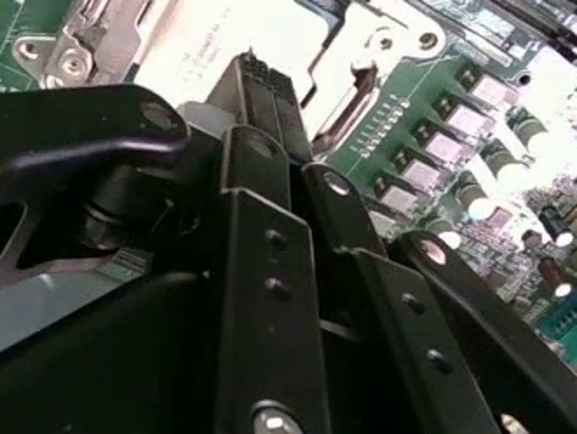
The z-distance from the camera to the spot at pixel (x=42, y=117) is 95 mm.
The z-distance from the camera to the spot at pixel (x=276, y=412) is 69 mm.
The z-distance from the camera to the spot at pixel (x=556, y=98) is 207 mm.
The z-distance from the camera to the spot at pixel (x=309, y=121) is 193 mm.
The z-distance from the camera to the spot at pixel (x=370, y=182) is 216 mm.
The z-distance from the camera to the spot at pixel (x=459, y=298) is 116 mm.
